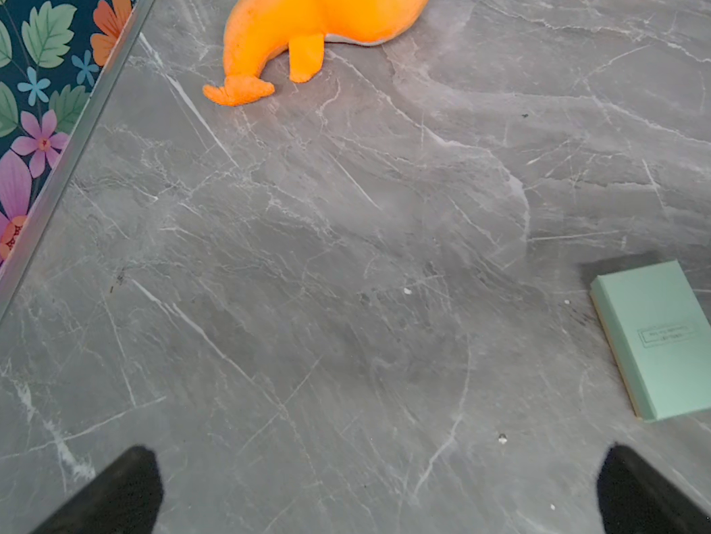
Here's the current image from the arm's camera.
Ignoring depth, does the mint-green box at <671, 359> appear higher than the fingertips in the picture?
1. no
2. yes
2

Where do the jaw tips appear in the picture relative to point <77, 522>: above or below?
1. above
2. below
1

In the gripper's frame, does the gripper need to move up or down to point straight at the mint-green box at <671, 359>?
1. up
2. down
2

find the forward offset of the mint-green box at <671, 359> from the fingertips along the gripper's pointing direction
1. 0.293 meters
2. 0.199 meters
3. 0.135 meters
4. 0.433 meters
3

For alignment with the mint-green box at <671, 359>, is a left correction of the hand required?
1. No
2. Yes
1

